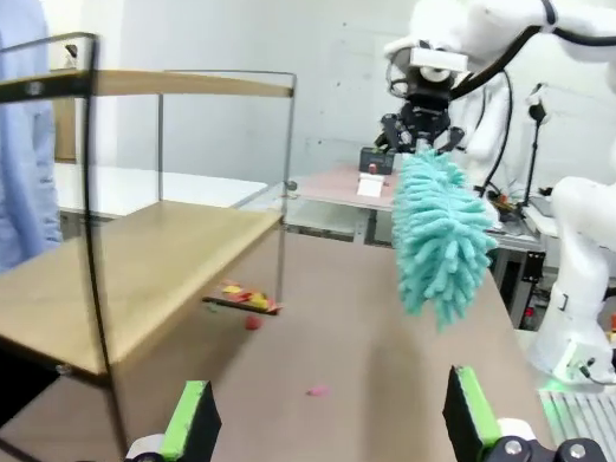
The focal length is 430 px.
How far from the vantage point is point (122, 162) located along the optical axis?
74.27 inches

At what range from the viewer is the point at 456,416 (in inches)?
4.69

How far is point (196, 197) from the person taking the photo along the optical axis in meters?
1.342

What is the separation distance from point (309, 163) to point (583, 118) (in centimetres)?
233.8

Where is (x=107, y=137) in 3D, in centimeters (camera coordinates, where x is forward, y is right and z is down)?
(184.1, -94.4, -45.7)

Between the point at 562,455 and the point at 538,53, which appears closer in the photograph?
the point at 562,455

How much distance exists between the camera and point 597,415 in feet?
1.968

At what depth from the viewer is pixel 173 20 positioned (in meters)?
2.066

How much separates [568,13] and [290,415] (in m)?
0.690

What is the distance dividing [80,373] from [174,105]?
2.252 m

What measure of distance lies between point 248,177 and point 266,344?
3140mm

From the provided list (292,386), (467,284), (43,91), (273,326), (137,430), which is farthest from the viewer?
(273,326)

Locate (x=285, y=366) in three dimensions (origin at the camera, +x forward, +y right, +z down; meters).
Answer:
(0.521, -0.029, 0.172)

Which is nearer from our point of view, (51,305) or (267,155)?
(51,305)

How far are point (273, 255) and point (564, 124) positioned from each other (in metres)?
3.137

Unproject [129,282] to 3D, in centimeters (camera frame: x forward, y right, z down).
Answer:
(35.5, -15.9, 4.4)

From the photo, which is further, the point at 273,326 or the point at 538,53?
the point at 538,53

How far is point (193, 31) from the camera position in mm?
2287

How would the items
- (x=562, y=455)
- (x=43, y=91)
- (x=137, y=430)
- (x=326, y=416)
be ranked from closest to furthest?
(x=562, y=455) → (x=43, y=91) → (x=137, y=430) → (x=326, y=416)

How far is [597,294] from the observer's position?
26.68 inches

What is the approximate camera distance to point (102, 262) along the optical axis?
1.286 ft

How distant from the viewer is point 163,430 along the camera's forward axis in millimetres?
391

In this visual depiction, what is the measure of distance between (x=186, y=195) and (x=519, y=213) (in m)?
1.649
